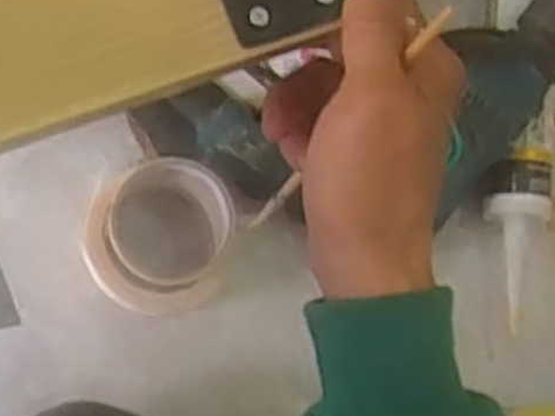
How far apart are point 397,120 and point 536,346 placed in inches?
18.67

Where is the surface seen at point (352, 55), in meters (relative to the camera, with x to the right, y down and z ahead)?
(0.026, -0.055, 0.340)

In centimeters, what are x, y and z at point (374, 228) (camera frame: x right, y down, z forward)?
(3.3, 0.8, 33.0)

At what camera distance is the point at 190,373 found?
0.667 meters

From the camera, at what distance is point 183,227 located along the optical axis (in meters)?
0.685

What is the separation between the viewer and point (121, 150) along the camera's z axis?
2.250 ft

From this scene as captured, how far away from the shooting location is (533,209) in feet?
2.347

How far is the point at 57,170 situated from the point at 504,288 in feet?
1.150

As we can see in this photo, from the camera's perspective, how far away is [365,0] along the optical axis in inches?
13.44

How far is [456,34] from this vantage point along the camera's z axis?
0.727m

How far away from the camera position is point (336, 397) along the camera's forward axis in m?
0.348

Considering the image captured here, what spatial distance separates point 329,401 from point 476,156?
366mm

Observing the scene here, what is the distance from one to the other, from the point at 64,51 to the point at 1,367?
387 millimetres

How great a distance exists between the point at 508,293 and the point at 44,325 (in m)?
0.352

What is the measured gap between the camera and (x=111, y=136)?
2.257 ft

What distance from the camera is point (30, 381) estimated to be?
652mm

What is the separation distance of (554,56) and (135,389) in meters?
0.382

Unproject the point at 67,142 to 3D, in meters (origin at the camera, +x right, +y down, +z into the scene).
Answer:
(-0.160, -0.049, 0.678)
